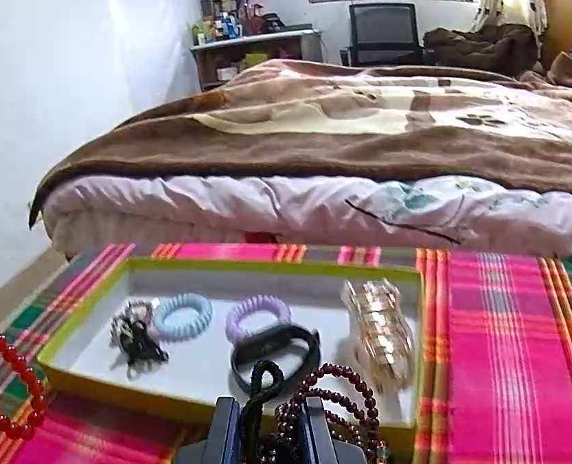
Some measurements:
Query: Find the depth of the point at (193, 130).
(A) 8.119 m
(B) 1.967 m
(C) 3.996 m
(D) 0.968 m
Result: D
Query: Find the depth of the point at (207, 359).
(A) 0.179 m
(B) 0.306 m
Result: B
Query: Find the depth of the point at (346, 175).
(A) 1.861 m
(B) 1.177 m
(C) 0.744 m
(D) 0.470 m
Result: C
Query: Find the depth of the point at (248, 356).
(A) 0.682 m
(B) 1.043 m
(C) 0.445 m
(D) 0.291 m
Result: D
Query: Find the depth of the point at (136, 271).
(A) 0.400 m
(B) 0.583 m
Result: A
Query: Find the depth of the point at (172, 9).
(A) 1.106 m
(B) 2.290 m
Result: B
